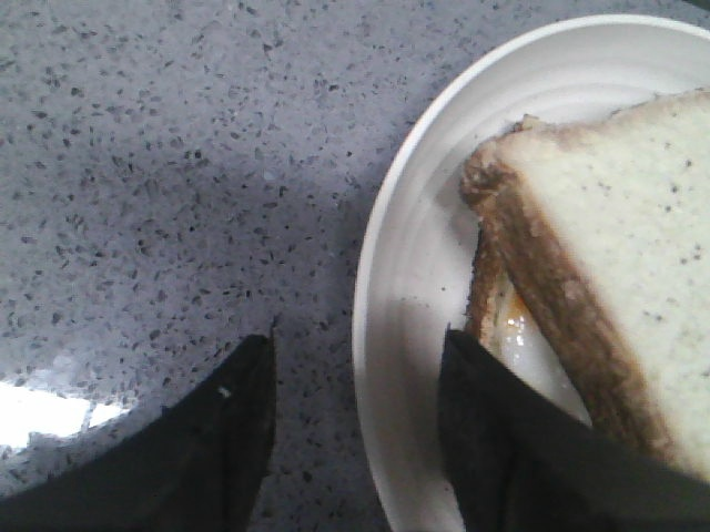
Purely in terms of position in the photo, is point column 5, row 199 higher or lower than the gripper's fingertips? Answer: Higher.
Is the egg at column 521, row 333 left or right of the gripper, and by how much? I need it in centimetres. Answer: 4.4 cm right.
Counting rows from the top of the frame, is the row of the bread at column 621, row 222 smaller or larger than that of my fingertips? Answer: Smaller.
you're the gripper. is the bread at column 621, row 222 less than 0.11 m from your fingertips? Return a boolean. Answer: True
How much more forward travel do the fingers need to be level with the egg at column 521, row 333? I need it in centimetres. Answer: 2.8 cm.
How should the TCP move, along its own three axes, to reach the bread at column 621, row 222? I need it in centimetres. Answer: 6.4 cm right, 3.0 cm up, 2.6 cm forward.
